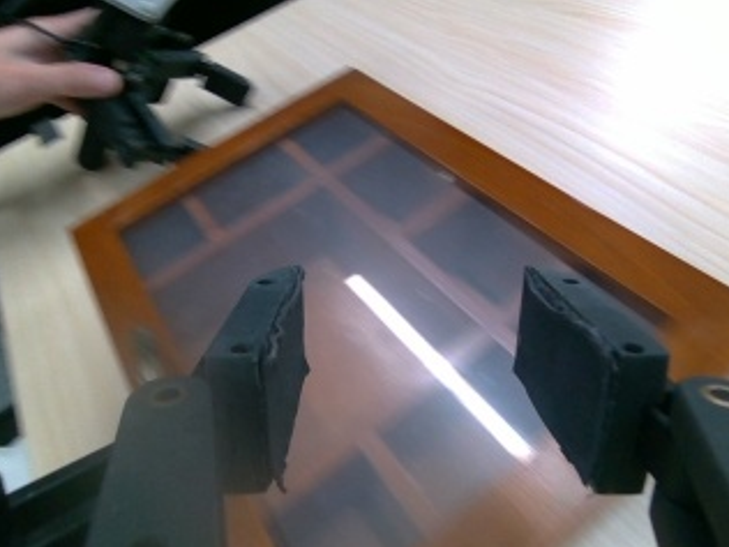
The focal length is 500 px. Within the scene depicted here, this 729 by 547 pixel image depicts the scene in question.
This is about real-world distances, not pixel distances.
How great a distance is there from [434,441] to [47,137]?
46.6 centimetres

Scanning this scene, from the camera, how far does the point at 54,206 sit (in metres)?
0.401

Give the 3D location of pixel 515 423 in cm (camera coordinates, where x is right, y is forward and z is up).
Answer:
(6.2, 20.4, -6.1)

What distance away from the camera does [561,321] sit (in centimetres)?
8.3

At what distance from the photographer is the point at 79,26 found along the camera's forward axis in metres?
0.325

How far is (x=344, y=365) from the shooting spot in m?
0.235

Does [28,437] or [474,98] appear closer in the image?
[28,437]

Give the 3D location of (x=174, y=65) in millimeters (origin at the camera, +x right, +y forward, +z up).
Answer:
(-144, 378, 157)

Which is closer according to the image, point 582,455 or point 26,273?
point 582,455

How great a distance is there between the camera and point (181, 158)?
34.5 cm

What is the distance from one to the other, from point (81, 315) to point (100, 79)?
150 mm

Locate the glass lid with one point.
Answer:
[388, 345]

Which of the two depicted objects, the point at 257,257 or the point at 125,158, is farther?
the point at 125,158

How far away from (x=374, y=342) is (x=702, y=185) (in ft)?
0.679

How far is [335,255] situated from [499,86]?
202 millimetres

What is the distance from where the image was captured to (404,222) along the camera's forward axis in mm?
278

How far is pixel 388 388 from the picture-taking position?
224 mm

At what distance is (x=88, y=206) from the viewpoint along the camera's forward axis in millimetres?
392
